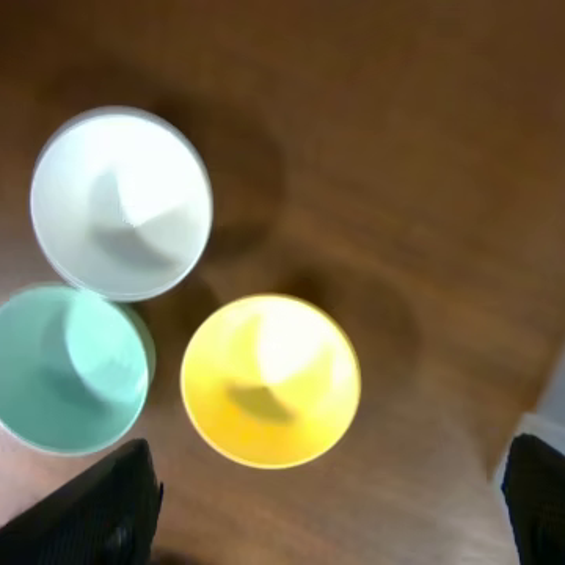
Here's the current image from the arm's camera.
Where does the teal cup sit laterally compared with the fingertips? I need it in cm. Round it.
21 to the left
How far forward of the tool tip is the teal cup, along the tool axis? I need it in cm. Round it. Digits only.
26
